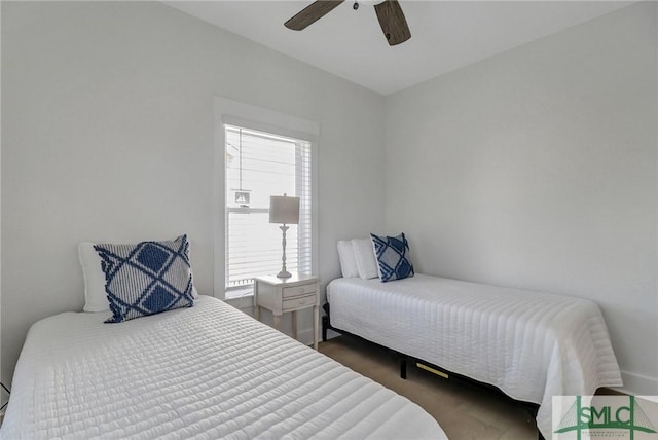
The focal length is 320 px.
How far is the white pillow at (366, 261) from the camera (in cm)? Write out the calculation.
Endpoints: (360, 239), (370, 279)
True size: about 40.1 cm
Size in the image = sqrt((370 - 360)^2 + (279 - 239)^2) = 41 px
Distance = focal length * true size / size in the image = 320 * 40.1 / 41 = 313.0 cm
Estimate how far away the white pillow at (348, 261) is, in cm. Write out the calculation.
Endpoints: (344, 239), (351, 277)
True size: about 38.5 cm
Size in the image = sqrt((351 - 344)^2 + (277 - 239)^2) = 39 px
Distance = focal length * true size / size in the image = 320 * 38.5 / 39 = 315.9 cm
